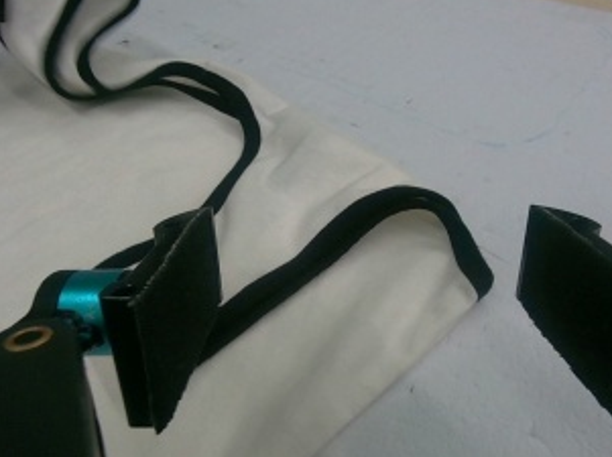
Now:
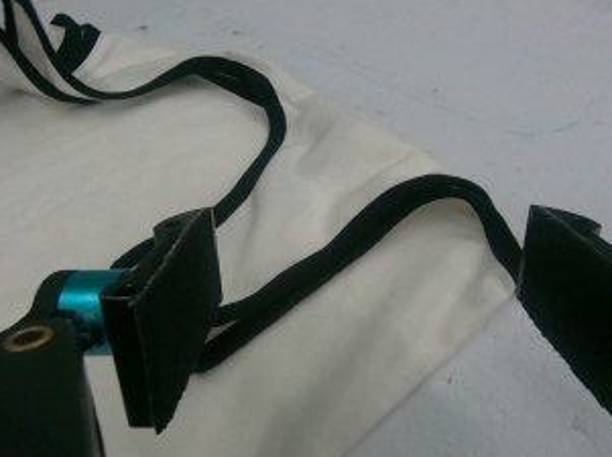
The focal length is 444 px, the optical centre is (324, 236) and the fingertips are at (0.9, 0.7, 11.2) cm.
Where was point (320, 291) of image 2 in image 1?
[286, 303]
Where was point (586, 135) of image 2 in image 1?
[555, 145]
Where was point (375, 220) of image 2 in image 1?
[343, 231]
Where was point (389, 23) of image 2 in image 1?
[366, 36]
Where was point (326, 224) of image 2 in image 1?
[295, 236]
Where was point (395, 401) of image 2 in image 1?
[357, 410]
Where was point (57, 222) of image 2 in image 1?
[34, 235]
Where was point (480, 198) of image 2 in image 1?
[446, 208]
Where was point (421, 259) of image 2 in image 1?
[387, 270]
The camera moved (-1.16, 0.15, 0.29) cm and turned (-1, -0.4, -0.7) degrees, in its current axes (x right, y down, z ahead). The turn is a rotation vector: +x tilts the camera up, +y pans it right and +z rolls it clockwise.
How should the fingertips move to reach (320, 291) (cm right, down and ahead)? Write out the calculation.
In image 1: (286, 303)
Lens distortion: small
Without the rotation = (286, 303) rotated by (1, 0.4, 0.7) degrees = (288, 295)
Parallax in x = 288 − 320 = -32 px
Pixels from centre = 288 − 324 = -36 px
Depth = (focal length × move right − pixels from centre × move ahead) / parallax = (444 × (-1.16) − (-36) × 0.29) / (-32) = (-515.04 − (-10.44)) / (-32) = -504.6 / (-32) = 15.8 cm
Right of the camera = (x − centre x) × depth / focal length = (320 − 324) × 15.8 / 444 = -0.1 cm
Down from the camera = (y − centre y) × depth / focal length = (291 − 236) × 15.8 / 444 = 2.0 cm
Offset = (right, down, depth) − fingertips = (-0.1, 2.0, 15.8) − (0.9, 0.7, 11.2) = (-1.0, 1.3, 4.6) cm
Between the fingers? no
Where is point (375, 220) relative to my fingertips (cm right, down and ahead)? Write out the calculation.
In image 1: (343, 231)
Lens distortion: small
Without the rotation = (343, 231) rotated by (1, 0.4, 0.7) degrees = (346, 223)
Parallax in x = 346 − 375 = -29 px
Pixels from centre = 346 − 324 = 22 px
Depth = (focal length × move right − pixels from centre × move ahead) / parallax = (444 × (-1.16) − 22 × 0.29) / (-29) = (-515.04 − 6.38) / (-29) = -521.42 / (-29) = 18.0 cm
Right of the camera = (x − centre x) × depth / focal length = (375 − 324) × 18.0 / 444 = 2.1 cm
Down from the camera = (y − centre y) × depth / focal length = (220 − 236) × 18.0 / 444 = -0.6 cm
Offset = (right, down, depth) − fingertips = (2.1, -0.6, 18.0) − (0.9, 0.7, 11.2) = (1.2, -1.3, 6.8) cm
Between the fingers? no
